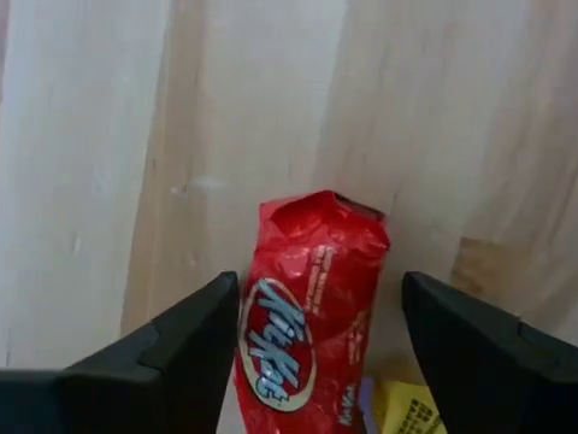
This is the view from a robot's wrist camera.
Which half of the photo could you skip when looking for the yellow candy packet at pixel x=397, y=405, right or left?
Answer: left
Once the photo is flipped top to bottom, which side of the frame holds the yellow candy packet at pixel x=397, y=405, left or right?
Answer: right
